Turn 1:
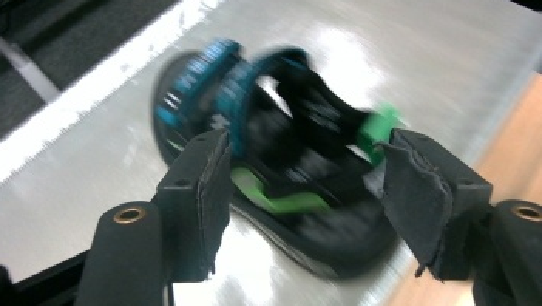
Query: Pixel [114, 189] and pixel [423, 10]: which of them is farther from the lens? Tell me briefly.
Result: Pixel [423, 10].
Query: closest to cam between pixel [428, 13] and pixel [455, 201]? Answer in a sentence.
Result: Pixel [455, 201] is closer.
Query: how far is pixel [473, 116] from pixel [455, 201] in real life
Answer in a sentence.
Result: My estimate is 18.0 cm.
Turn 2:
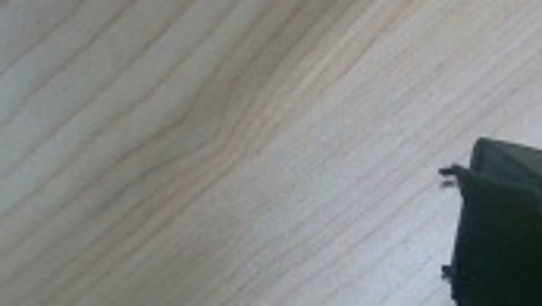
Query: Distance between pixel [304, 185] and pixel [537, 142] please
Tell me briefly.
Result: roughly 6.3 cm
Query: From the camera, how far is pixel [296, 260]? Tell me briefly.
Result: Depth: 17.1 cm.
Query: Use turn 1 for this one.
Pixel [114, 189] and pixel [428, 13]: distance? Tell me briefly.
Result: Just about 27.4 cm.
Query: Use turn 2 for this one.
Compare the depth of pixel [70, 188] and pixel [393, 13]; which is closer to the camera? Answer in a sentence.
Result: That would be pixel [70, 188].
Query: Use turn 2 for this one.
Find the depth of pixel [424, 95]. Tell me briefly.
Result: Close to 18.7 cm.
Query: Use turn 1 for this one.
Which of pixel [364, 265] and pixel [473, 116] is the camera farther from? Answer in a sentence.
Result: It's pixel [473, 116].
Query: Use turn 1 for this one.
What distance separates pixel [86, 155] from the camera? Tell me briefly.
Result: Somewhere near 24.6 cm.
